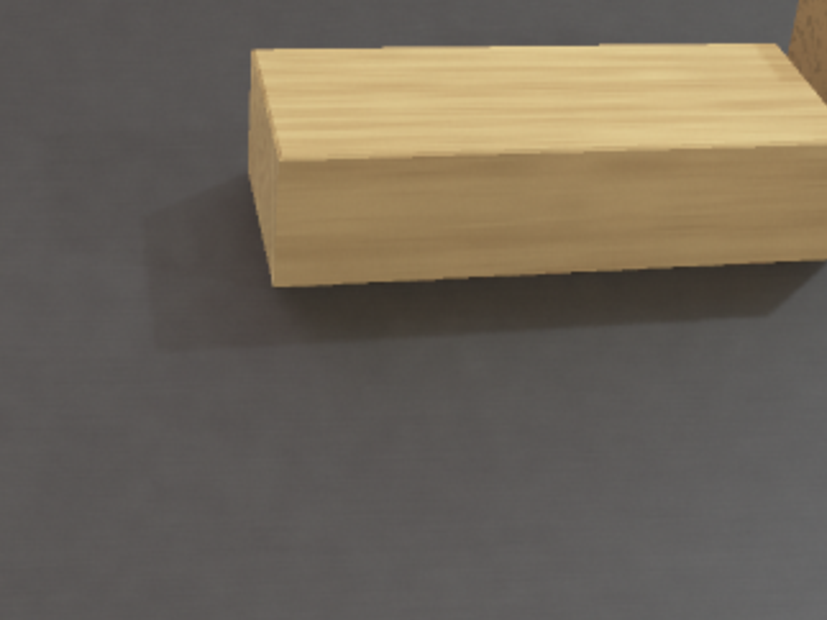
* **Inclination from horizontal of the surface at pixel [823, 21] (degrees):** 90°
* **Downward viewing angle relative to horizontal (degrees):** 35°
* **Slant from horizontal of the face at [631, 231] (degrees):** 90°
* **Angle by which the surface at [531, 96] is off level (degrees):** 0°
